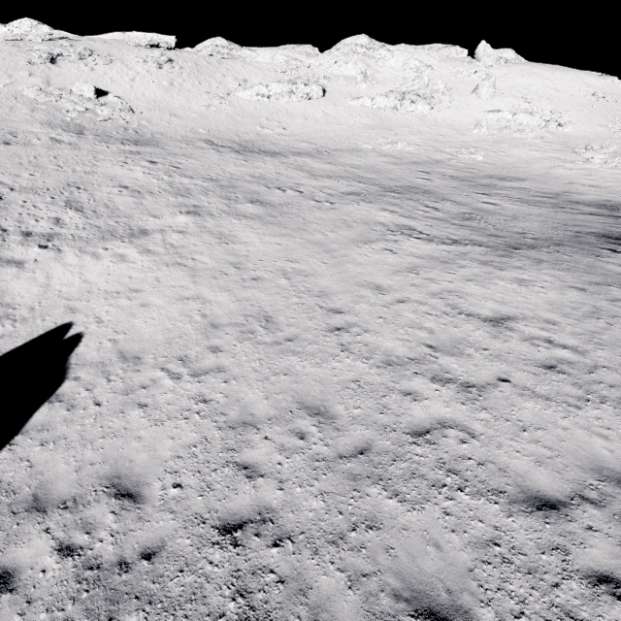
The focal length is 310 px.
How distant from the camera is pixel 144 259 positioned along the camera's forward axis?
13891mm

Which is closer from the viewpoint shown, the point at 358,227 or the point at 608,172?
the point at 358,227

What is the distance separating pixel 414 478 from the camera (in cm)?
602

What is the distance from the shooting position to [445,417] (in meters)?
7.12

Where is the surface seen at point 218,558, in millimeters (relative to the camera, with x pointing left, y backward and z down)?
(1526, -5168, 4126)

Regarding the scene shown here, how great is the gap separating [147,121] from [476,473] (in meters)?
42.5

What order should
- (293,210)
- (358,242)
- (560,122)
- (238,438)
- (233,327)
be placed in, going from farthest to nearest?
(560,122) > (293,210) > (358,242) > (233,327) > (238,438)

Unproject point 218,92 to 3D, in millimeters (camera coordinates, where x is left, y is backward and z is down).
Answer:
(12449, -42156, -29575)

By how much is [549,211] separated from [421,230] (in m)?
10.7

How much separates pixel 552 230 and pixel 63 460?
2186 centimetres

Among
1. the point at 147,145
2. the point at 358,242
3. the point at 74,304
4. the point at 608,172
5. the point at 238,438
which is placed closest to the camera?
the point at 238,438

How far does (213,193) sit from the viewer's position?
20.1 m

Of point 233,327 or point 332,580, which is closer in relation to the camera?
point 332,580

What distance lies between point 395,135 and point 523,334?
37.8 metres

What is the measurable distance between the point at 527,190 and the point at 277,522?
30.6m

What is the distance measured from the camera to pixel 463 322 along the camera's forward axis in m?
9.86

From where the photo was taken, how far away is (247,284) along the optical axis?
12.5 meters

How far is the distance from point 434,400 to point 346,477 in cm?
292

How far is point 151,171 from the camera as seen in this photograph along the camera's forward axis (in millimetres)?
22328

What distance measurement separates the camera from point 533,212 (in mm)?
19500

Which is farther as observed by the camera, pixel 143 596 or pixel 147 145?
pixel 147 145

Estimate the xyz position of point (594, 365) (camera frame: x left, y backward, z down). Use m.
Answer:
(-7.35, -8.04, 1.42)

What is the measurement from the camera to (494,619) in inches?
169
